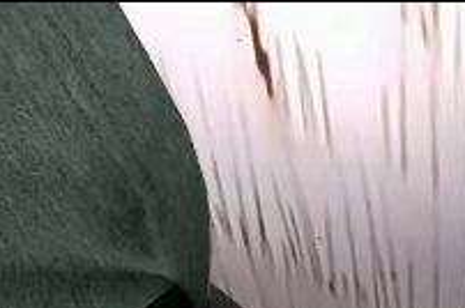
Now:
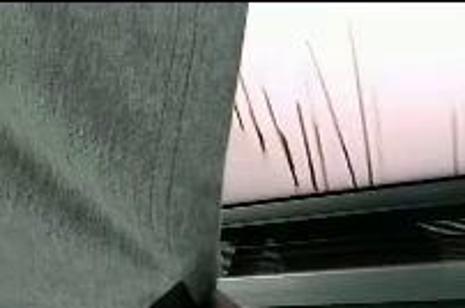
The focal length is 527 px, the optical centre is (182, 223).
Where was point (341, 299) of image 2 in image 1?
out of view
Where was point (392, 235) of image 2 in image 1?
out of view
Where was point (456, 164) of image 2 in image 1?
out of view
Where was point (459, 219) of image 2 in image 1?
out of view
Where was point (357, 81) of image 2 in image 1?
out of view
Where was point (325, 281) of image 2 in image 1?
out of view
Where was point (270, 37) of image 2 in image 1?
out of view
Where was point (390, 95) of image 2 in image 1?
out of view
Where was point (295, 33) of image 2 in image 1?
out of view
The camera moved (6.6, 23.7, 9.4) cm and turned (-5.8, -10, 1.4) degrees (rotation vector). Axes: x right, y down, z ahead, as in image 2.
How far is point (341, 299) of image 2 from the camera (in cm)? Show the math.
Match in image 1: out of view, so can't triangulate
Estimated depth ≈ 28.5 cm
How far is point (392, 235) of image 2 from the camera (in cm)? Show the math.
Match in image 1: out of view, so can't triangulate
Estimated depth ≈ 25.6 cm
